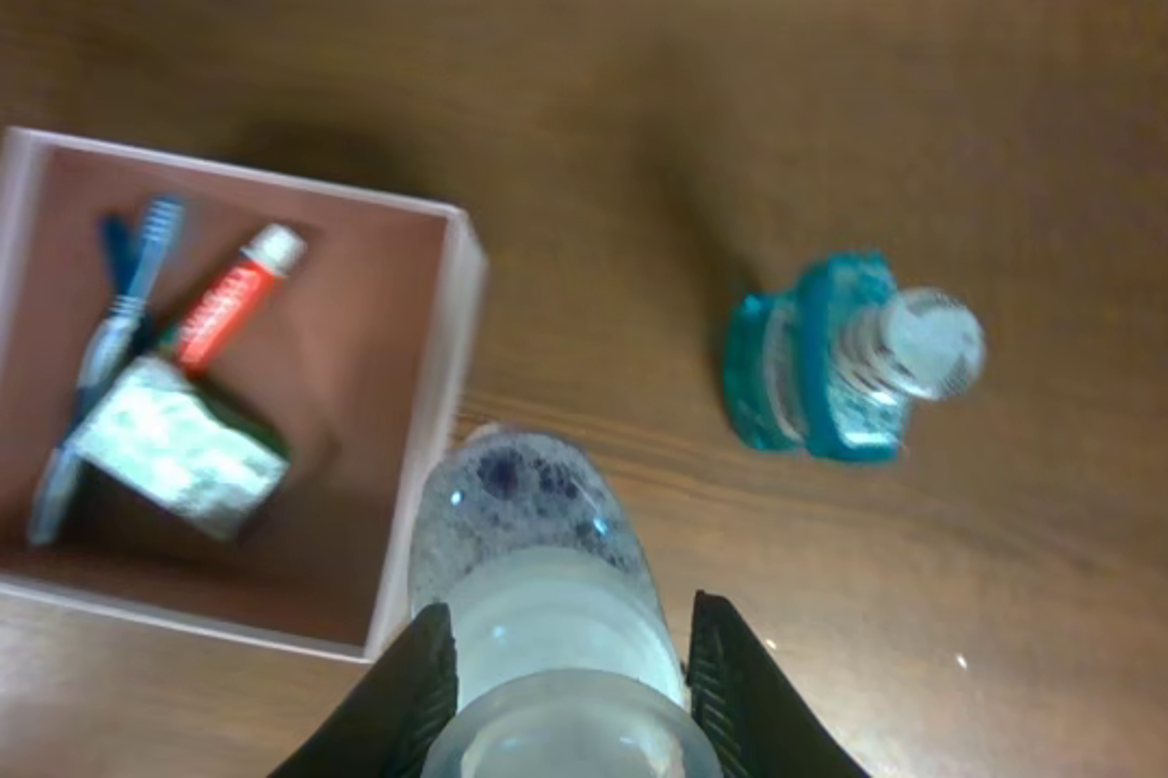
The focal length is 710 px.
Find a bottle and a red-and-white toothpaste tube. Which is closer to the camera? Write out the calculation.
Bottle: pixel (850, 345), depth ≈ 21.8 cm
Red-and-white toothpaste tube: pixel (243, 287), depth ≈ 36.2 cm
Compare the depths: 21.8 < 36.2
Closer: bottle
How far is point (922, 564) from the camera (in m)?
0.37
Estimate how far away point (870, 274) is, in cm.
24.2
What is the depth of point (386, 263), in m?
0.38
